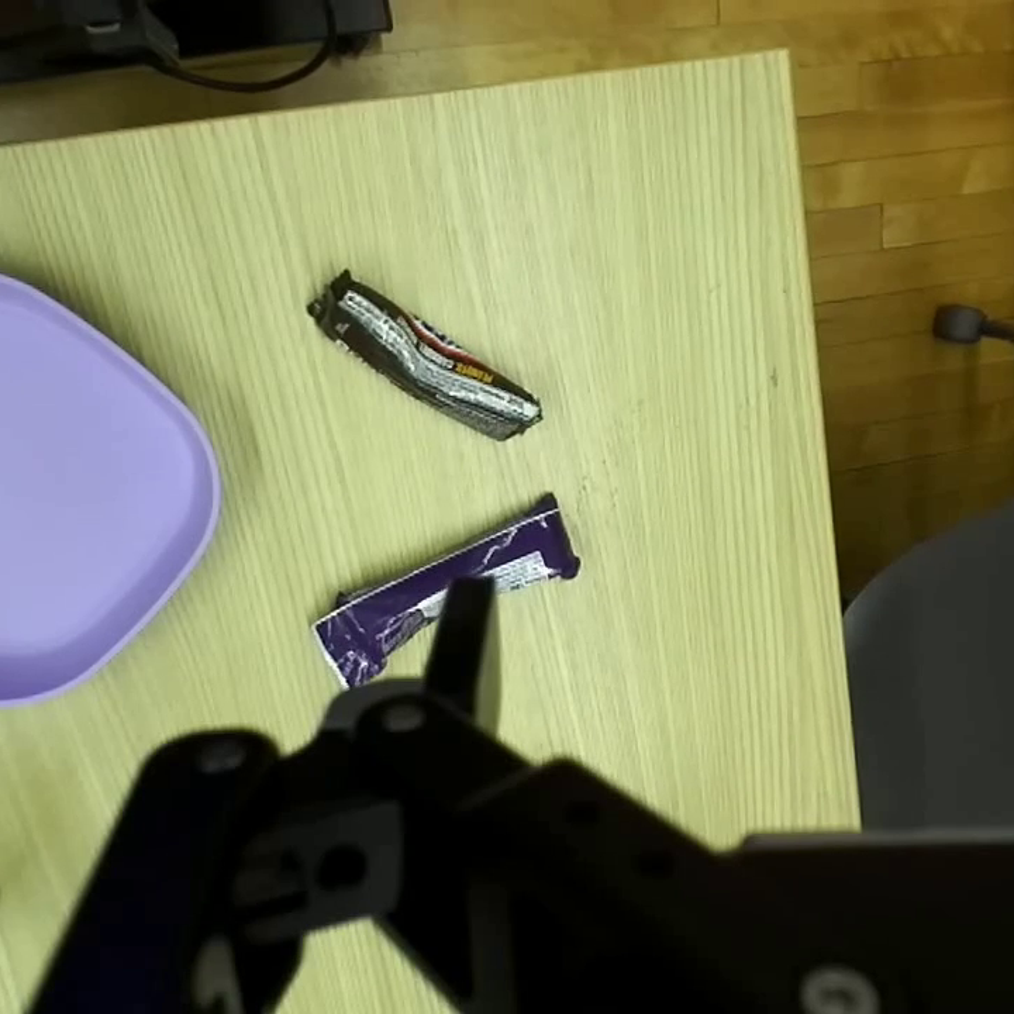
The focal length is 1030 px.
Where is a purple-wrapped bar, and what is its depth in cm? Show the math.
Location: (376, 617)
Endpoints: (324, 652), (565, 532)
Size in the image = √((565 - 324)² + (652 - 532)²) = 269 px
Real size ≈ 14.2 cm
Depth = focal length × real size / size in the image = 1030 × 14.2 / 269 = 54.4 cm
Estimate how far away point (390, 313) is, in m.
0.505
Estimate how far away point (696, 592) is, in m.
0.609
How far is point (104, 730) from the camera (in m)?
0.538
